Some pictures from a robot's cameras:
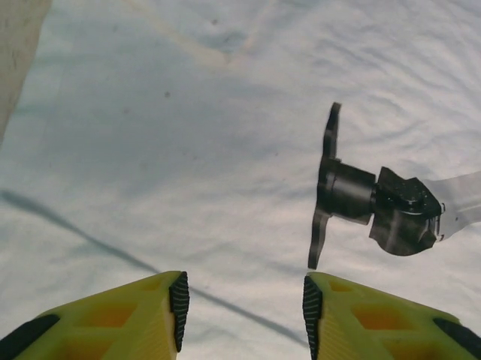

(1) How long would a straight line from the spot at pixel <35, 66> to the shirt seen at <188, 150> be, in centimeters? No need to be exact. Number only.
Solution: 11
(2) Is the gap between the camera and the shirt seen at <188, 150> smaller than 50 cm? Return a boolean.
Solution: True
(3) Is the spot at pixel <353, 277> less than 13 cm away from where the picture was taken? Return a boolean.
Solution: False
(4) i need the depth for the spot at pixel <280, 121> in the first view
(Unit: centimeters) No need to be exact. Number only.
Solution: 20
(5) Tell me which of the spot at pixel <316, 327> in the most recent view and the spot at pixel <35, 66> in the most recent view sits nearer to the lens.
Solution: spot at pixel <316, 327> in the most recent view
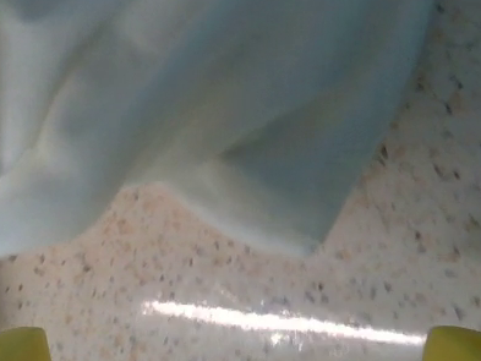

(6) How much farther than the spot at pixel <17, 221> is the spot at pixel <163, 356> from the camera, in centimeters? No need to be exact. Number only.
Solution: 3
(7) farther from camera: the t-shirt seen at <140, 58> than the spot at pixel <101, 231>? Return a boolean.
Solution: False
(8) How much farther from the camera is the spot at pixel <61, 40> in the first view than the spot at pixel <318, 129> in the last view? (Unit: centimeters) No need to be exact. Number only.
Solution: 7
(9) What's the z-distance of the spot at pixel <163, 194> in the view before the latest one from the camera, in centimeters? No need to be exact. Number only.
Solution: 19
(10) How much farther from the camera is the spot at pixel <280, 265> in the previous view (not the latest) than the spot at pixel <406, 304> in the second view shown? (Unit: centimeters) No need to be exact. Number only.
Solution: 8
